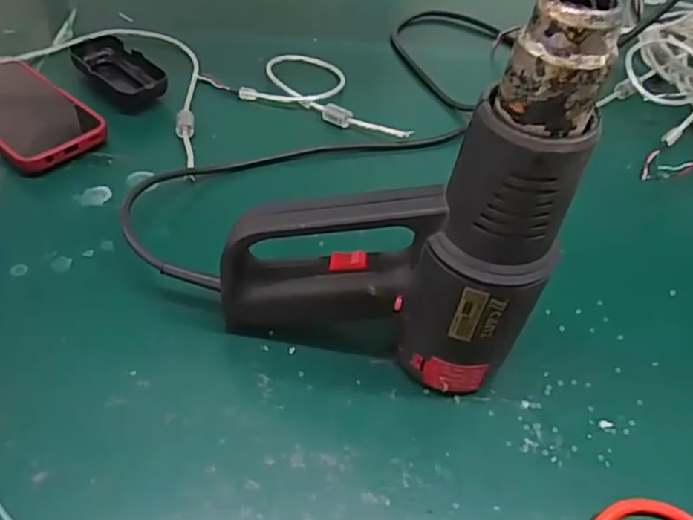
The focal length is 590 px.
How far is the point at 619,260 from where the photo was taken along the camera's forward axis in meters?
0.467

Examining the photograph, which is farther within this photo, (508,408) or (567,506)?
(508,408)

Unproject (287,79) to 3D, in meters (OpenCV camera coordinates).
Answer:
(-0.059, -0.180, 0.582)

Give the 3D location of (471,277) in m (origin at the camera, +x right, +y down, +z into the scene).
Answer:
(0.061, 0.009, 0.296)

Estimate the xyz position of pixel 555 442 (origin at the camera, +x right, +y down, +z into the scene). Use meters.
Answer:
(0.122, 0.107, 0.355)

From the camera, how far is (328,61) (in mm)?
629

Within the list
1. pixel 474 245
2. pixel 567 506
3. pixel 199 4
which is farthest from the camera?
pixel 199 4

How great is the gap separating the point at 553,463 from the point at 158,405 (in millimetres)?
231

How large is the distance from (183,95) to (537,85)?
1.336ft

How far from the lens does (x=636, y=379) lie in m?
0.392

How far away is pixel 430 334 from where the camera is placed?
0.342m

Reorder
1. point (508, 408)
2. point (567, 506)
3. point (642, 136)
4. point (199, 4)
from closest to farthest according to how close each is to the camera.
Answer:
point (567, 506) → point (508, 408) → point (642, 136) → point (199, 4)

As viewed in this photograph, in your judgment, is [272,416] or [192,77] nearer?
[272,416]

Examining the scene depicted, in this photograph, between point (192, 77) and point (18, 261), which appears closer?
point (18, 261)

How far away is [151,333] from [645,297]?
351 millimetres

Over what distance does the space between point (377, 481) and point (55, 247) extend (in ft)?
0.917

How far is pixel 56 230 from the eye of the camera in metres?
0.425

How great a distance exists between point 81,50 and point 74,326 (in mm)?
331

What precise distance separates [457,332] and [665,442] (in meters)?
0.148

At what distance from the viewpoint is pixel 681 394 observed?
0.387m

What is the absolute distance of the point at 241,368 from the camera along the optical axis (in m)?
0.367

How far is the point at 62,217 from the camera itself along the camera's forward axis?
436 millimetres

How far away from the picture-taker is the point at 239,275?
1.144 ft
